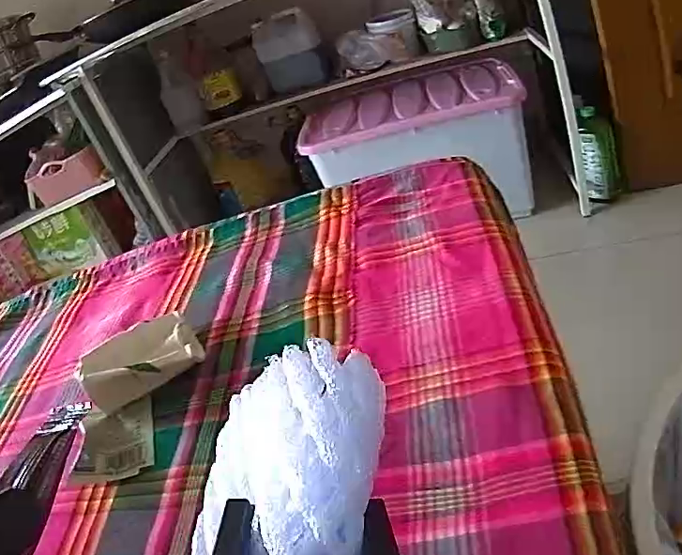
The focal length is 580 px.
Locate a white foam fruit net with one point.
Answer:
(302,468)

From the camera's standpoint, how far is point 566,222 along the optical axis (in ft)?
4.277

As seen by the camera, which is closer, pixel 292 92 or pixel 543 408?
pixel 543 408

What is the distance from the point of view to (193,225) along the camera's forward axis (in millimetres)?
1631

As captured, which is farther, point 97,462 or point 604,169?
point 604,169

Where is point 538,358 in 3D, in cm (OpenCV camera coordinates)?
(10.3, 3.9, 28.7)

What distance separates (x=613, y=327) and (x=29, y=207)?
1.501 meters

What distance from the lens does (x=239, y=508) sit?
102 millimetres

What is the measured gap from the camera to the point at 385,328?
346mm

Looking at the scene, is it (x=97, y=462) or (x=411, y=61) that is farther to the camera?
(x=411, y=61)

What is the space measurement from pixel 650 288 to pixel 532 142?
2.150 ft

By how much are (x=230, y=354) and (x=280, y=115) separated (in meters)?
1.317

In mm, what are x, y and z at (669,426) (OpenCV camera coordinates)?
(183, 74, 274)

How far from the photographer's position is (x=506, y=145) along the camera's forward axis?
124.2 centimetres

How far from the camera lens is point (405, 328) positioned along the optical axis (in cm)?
34.0

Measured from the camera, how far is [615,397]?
873mm

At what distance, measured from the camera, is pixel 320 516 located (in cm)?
9.4

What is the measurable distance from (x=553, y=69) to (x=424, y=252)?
1.097 metres
